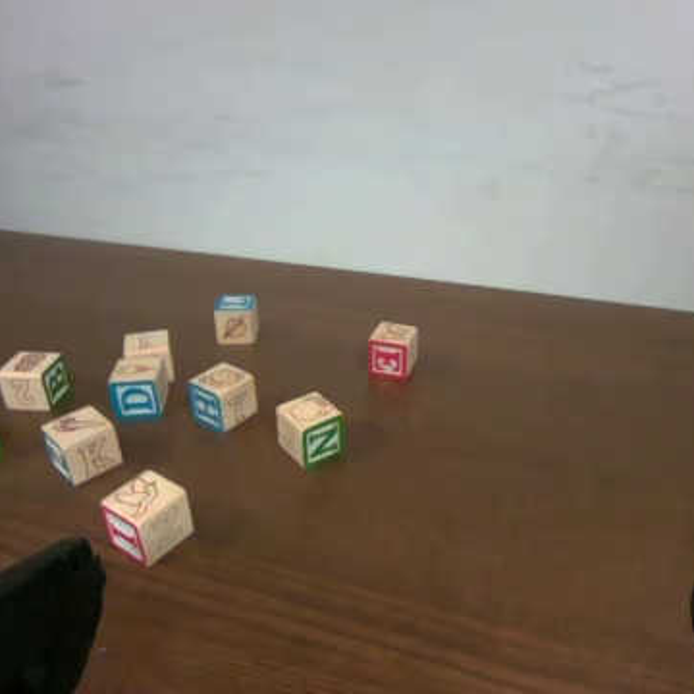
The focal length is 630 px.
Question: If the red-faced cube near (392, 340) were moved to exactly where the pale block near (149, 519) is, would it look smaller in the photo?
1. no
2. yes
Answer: 1.

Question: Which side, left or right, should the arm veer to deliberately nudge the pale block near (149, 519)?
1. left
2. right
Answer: 1.

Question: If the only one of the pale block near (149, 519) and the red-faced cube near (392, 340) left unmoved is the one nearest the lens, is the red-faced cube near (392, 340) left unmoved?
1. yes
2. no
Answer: 2.

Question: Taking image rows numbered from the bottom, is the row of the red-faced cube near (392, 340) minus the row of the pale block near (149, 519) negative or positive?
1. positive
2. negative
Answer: 1.

